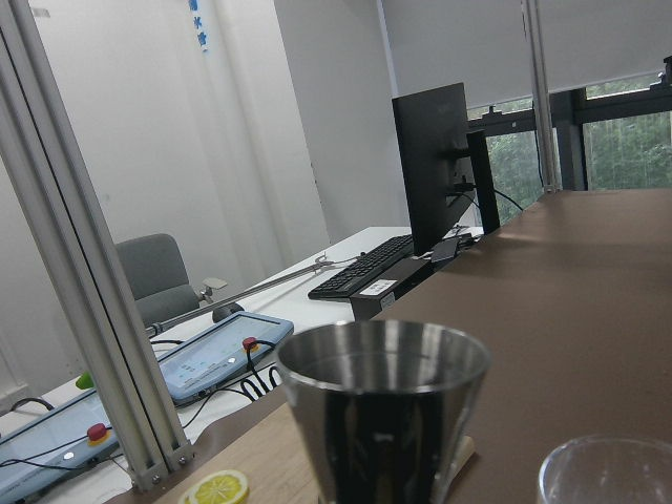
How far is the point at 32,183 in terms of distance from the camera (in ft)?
1.474

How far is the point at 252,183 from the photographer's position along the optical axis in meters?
2.618

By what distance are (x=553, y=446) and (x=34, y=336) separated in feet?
7.613

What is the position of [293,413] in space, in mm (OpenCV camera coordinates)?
(-20, 75, 232)

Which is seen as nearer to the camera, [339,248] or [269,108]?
[339,248]

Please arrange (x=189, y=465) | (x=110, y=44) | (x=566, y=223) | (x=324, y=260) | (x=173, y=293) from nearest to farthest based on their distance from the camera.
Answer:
1. (x=189, y=465)
2. (x=566, y=223)
3. (x=324, y=260)
4. (x=173, y=293)
5. (x=110, y=44)

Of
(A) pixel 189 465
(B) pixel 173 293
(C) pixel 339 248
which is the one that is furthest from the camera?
(B) pixel 173 293

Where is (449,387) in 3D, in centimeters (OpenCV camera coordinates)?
(5.2, 6.1, 22.3)

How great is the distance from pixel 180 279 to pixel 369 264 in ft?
3.689

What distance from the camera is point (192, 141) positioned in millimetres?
2635

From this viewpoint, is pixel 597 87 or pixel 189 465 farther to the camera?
pixel 597 87

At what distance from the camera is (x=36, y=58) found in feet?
1.462

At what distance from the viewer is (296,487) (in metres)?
0.468

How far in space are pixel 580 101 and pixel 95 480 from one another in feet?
8.235

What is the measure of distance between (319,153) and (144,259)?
0.968 metres

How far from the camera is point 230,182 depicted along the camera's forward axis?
8.840ft

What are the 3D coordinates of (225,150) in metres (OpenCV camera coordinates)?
(-0.597, -0.559, 2.620)

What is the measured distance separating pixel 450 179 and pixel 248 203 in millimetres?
1674

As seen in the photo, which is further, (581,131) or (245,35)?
(581,131)

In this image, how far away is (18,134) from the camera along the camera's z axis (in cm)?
44.2

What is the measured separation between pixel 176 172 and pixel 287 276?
4.804 feet

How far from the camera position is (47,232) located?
1.501 feet

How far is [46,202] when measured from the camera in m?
0.459
